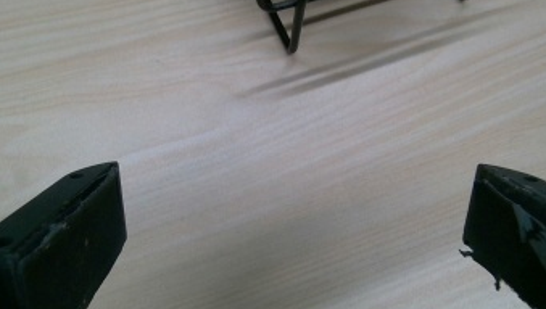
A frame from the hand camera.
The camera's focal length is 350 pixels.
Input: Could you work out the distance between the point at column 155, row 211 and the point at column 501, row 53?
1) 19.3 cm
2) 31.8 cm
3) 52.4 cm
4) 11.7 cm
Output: 1
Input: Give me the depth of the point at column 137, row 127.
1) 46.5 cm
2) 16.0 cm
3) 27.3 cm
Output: 2
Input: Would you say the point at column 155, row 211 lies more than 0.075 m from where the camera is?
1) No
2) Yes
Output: 2
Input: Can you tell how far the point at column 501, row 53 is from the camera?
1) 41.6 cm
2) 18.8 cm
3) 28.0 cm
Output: 2
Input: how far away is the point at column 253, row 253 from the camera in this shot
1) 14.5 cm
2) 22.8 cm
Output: 1
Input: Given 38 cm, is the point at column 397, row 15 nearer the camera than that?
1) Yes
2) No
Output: 1
